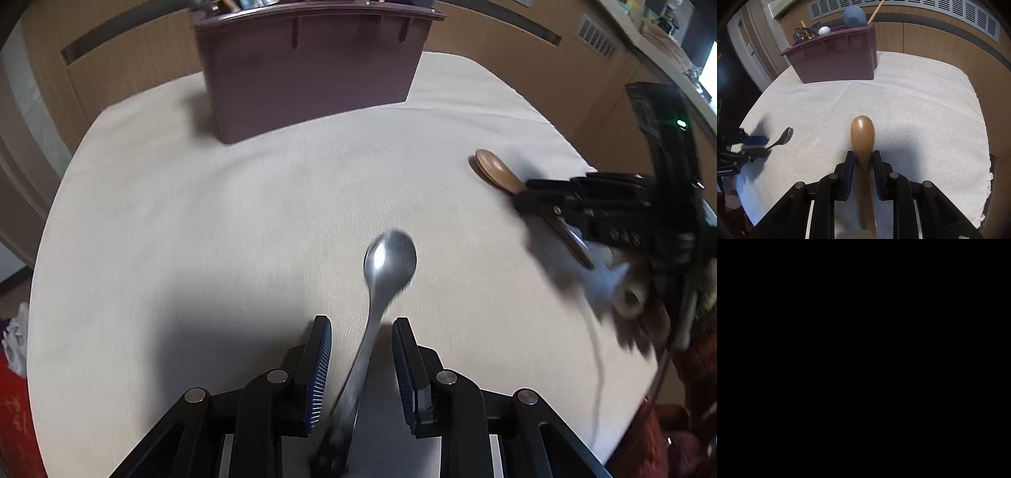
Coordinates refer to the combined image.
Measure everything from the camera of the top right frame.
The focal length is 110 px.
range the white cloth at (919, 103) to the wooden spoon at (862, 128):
10 cm.
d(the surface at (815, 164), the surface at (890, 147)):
10 cm.
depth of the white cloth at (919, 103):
16 cm.
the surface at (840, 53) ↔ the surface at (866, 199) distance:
20 cm.
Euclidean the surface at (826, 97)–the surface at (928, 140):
18 cm.
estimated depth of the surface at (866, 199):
10 cm.
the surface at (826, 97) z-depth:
20 cm.
